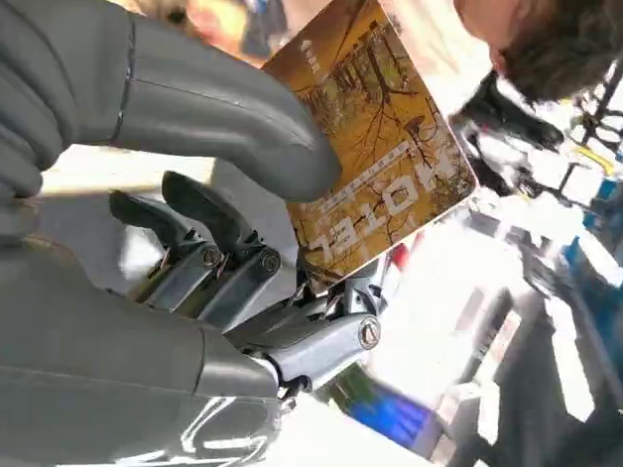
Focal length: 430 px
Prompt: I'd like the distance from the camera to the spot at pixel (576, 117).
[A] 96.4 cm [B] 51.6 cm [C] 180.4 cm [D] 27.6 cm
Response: C

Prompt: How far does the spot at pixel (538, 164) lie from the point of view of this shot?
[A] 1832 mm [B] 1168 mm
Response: A

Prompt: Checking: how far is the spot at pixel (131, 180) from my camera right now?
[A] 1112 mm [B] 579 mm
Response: B

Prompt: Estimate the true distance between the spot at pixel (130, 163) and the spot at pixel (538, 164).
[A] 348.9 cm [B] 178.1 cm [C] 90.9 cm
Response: B

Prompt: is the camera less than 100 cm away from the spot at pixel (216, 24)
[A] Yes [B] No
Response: A

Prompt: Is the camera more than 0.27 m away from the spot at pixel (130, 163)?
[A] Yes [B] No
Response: A

